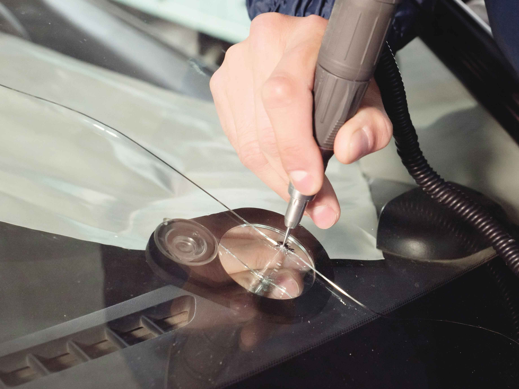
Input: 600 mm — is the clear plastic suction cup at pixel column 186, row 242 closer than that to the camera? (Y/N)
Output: Y
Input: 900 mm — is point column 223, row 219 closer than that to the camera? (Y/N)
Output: Y
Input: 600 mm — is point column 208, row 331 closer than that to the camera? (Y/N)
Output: Y
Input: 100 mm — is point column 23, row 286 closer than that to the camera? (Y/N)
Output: N
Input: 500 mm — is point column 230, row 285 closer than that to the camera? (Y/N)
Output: Y
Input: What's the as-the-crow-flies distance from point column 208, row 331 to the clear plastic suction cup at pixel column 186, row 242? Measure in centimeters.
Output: The 3D distance between point column 208, row 331 and the clear plastic suction cup at pixel column 186, row 242 comes to 5.6 cm.
